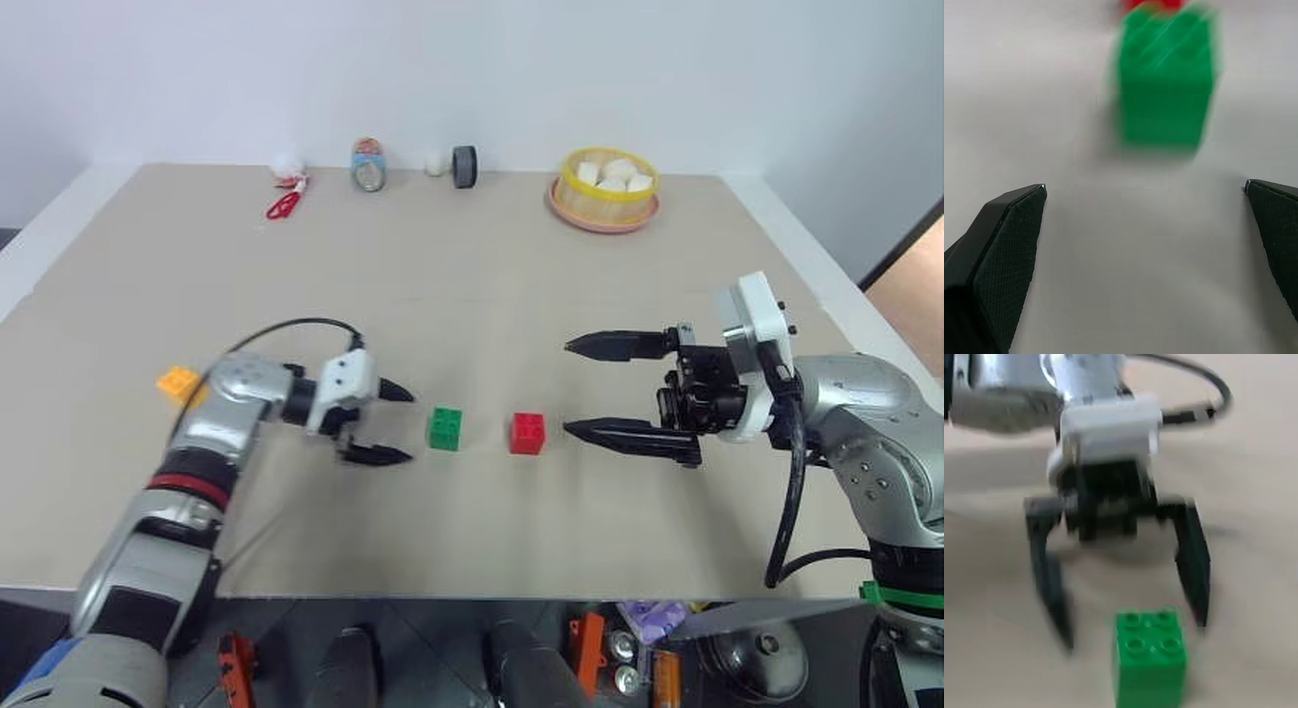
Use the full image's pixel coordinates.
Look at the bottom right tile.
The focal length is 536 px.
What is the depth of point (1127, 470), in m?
0.294
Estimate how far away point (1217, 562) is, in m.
0.327
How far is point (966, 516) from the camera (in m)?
0.372
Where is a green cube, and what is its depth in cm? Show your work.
Location: (1149, 659)
Opposite edges: (1115, 663), (1187, 659)
Size in pixels = √((1187 − 1115)² + (663 − 659)²) = 72 px
Physical size ≈ 3.1 cm
Distance from the camera = focal length × physical size / size in pixels = 536 × 3.1 / 72 = 23.1 cm
